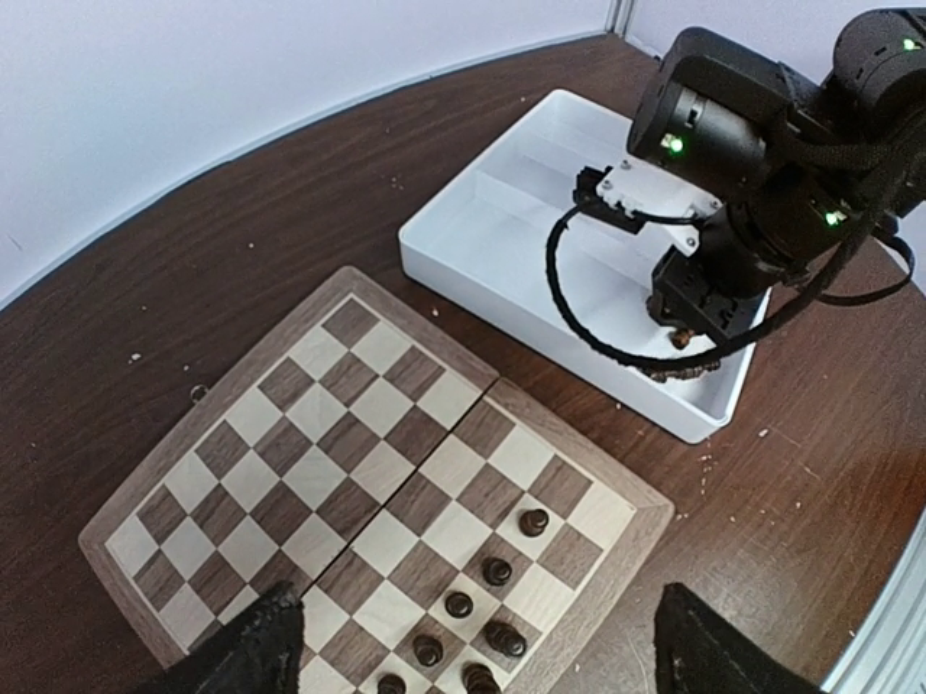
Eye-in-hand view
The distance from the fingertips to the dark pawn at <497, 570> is 17.5 cm.
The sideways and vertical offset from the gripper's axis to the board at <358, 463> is 7.4 cm to the left and 8.7 cm down.
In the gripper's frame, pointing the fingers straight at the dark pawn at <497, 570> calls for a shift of 0.9 cm to the right and 12.5 cm down.
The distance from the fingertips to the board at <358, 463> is 20.4 cm.
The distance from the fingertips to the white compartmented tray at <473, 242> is 33.7 cm.
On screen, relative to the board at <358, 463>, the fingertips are lower.
